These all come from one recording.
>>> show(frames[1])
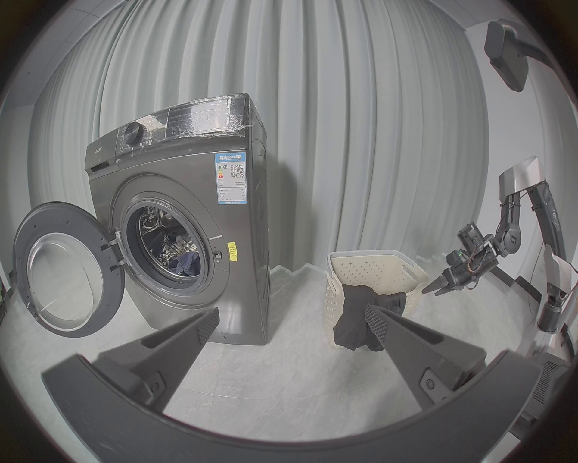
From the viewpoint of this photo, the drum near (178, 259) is 48.5 centimeters away.
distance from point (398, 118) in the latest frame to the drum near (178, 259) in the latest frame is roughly 135.1 centimeters
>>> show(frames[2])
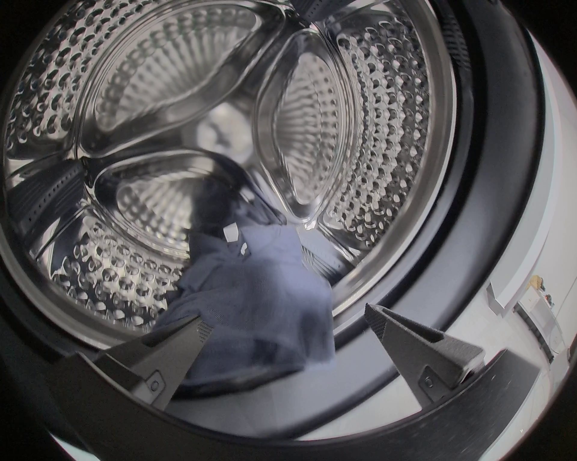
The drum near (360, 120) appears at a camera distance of 25.2 centimeters.
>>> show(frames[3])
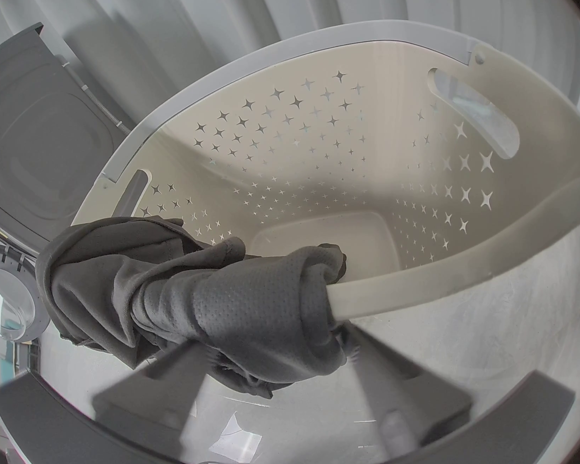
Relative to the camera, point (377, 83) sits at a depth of 17.1 centimeters.
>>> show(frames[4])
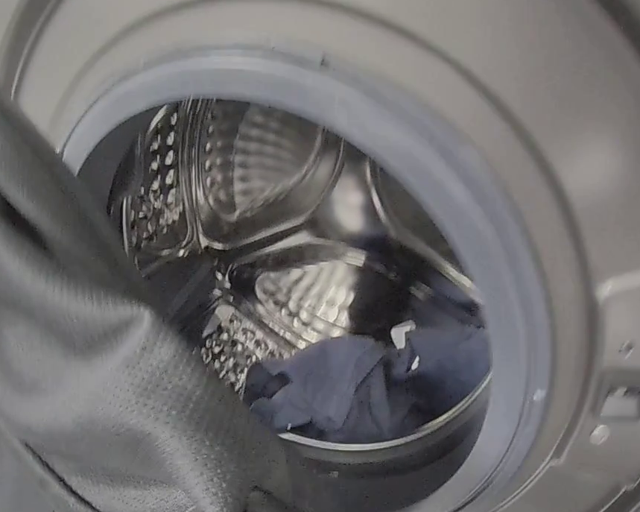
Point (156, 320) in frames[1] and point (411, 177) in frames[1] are 165.7 centimeters apart.
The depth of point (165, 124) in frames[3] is 20.6 centimeters.
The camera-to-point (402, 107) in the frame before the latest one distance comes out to 17.5 centimeters.
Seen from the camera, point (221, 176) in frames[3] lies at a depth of 30.7 centimeters.
